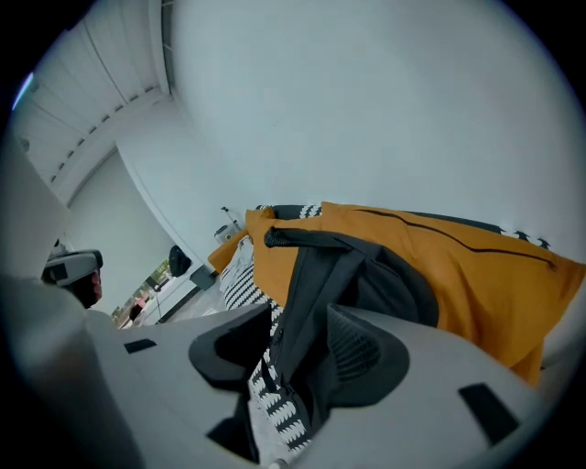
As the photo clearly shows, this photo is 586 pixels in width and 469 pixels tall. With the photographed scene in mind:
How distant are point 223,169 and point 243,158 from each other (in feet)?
2.32

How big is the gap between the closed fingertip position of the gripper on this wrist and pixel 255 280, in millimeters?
784

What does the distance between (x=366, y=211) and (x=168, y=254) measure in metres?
2.92

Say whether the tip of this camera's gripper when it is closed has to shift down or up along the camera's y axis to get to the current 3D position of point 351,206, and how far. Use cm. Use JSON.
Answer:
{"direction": "up", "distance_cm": 12.5}

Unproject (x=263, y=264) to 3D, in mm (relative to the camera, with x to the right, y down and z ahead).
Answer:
(-164, 153, 723)

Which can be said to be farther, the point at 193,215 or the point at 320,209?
the point at 193,215

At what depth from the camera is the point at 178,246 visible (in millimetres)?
1913

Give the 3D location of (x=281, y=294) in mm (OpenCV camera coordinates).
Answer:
(-57, 269, 604)

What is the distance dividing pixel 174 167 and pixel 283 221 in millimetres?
2157

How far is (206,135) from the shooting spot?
1.20 meters

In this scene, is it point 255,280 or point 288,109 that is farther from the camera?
point 255,280

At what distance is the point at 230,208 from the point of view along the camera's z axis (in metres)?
2.12

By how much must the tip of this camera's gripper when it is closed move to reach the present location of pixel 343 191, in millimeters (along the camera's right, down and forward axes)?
(188, -212, 369)

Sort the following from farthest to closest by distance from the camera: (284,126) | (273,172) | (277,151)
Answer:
(273,172), (277,151), (284,126)

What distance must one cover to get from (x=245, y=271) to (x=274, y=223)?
58.4cm

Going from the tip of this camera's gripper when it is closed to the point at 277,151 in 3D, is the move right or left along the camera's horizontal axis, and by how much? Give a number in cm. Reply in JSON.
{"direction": "left", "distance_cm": 7.1}

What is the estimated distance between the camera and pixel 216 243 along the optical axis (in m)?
2.12

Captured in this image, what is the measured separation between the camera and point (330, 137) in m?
0.37

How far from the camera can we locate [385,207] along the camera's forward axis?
1.238 ft

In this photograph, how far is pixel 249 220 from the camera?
1.21 m

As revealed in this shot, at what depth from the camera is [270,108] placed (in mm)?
450

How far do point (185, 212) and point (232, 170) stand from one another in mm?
1193

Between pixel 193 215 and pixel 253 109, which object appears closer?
pixel 253 109

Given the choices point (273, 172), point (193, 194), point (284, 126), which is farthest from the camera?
point (193, 194)

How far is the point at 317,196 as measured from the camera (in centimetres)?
60.5

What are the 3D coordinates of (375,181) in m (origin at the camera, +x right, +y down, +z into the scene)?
(0.239, -0.158, 0.357)

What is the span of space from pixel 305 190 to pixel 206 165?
1.99 m
